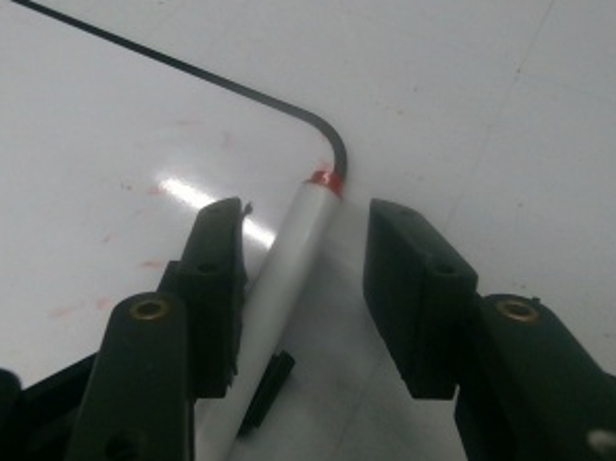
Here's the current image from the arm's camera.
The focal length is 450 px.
Measured from the camera, the marker located at 299,249 is 11 cm away.
From the lens, the point at 201,96 is about 14 cm away.
The segment joining the point at 201,96 and the point at 608,159 has a length of 12 cm.
The distance from the camera to the point at 19,53 is 15 cm.
In this image, the depth of the point at 518,103 is roughly 15 cm.
Between the point at 477,320 and the point at 546,167, the one that lies farther from the camera is the point at 546,167.
